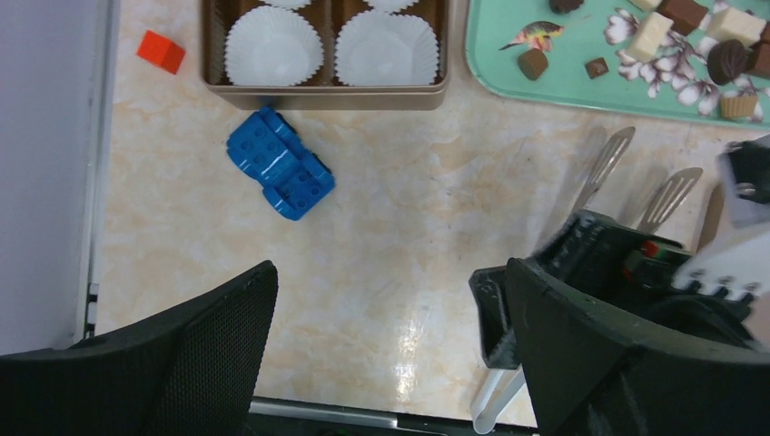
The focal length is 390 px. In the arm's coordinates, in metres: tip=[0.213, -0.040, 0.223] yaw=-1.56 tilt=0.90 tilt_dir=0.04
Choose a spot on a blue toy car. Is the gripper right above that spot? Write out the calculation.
Blue toy car: at (268, 153)
Going straight down, the gripper lands at: (397, 245)
Error right in the picture ≈ -0.107 m
Error up in the picture ≈ 0.077 m
Picture right, in the arm's axes = (cos(yaw), sin(yaw)) = (cos(-1.56), sin(-1.56)) = (0.011, -1.000)
Picture up, in the arm's axes = (-sin(yaw), cos(yaw)) = (1.000, 0.011)
Move = error right * picture right + error up * picture up = -0.107 * (0.011, -1.000) + 0.077 * (1.000, 0.011) = (0.076, 0.108) m
Goal = tip + move = (0.213, -0.040) + (0.076, 0.108) = (0.289, 0.068) m
Length of the move = sqrt(0.076^2 + 0.108^2) = 0.132 m
Lined up (within 0.02 m)? 0.132 >= 0.02, so no
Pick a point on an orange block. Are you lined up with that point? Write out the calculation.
Orange block: at (159, 52)
Going straight down, the gripper lands at: (397, 245)
Error right in the picture ≈ -0.209 m
Error up in the picture ≈ 0.168 m
Picture right, in the arm's axes = (cos(yaw), sin(yaw)) = (cos(-1.56), sin(-1.56)) = (0.011, -1.000)
Picture up, in the arm's axes = (-sin(yaw), cos(yaw)) = (1.000, 0.011)
Move = error right * picture right + error up * picture up = -0.209 * (0.011, -1.000) + 0.168 * (1.000, 0.011) = (0.166, 0.211) m
Goal = tip + move = (0.213, -0.040) + (0.166, 0.211) = (0.379, 0.171) m
Length of the move = sqrt(0.166^2 + 0.211^2) = 0.268 m
Lined up (within 0.02 m)? 0.268 >= 0.02, so no
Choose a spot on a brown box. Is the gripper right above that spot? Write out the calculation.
Brown box: at (321, 93)
Going straight down, the gripper lands at: (397, 245)
Error right in the picture ≈ -0.061 m
Error up in the picture ≈ 0.124 m
Picture right, in the arm's axes = (cos(yaw), sin(yaw)) = (cos(-1.56), sin(-1.56)) = (0.011, -1.000)
Picture up, in the arm's axes = (-sin(yaw), cos(yaw)) = (1.000, 0.011)
Move = error right * picture right + error up * picture up = -0.061 * (0.011, -1.000) + 0.124 * (1.000, 0.011) = (0.123, 0.062) m
Goal = tip + move = (0.213, -0.040) + (0.123, 0.062) = (0.336, 0.022) m
Length of the move = sqrt(0.123^2 + 0.062^2) = 0.138 m
Lined up (within 0.02 m)? 0.138 >= 0.02, so no
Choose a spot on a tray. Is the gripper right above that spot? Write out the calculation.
Tray: at (664, 88)
Going straight down, the gripper lands at: (397, 245)
Error right in the picture ≈ 0.237 m
Error up in the picture ≈ 0.142 m
Picture right, in the arm's axes = (cos(yaw), sin(yaw)) = (cos(-1.56), sin(-1.56)) = (0.011, -1.000)
Picture up, in the arm's axes = (-sin(yaw), cos(yaw)) = (1.000, 0.011)
Move = error right * picture right + error up * picture up = 0.237 * (0.011, -1.000) + 0.142 * (1.000, 0.011) = (0.145, -0.235) m
Goal = tip + move = (0.213, -0.040) + (0.145, -0.235) = (0.358, -0.275) m
Length of the move = sqrt(0.145^2 + (-0.235)^2) = 0.276 m
Lined up (within 0.02 m)? 0.276 >= 0.02, so no
